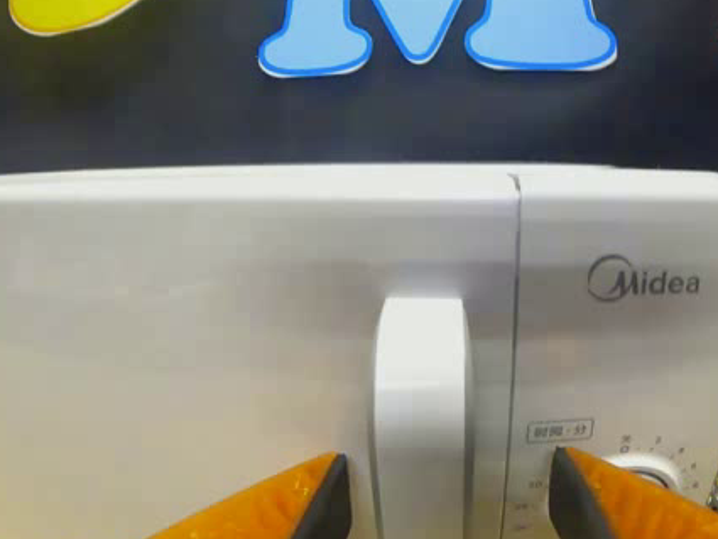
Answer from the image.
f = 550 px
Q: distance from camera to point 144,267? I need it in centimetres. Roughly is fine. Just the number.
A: 14
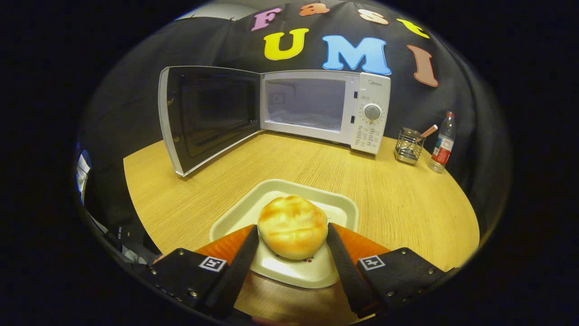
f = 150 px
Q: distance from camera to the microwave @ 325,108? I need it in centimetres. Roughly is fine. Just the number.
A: 42
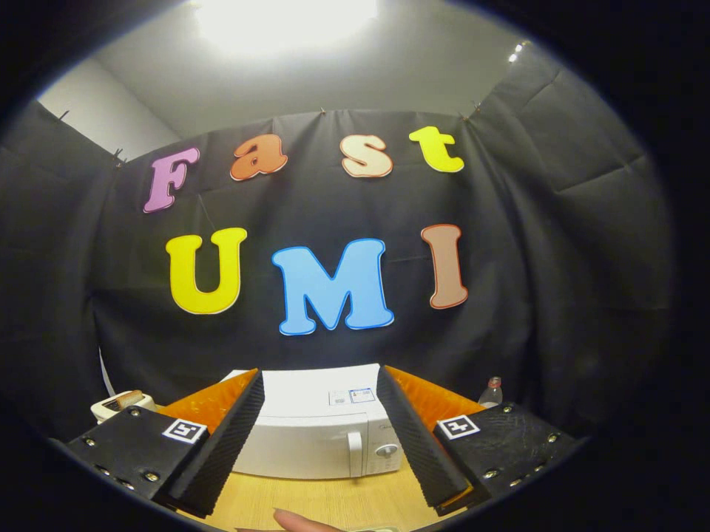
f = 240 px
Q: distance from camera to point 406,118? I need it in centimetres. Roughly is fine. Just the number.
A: 88
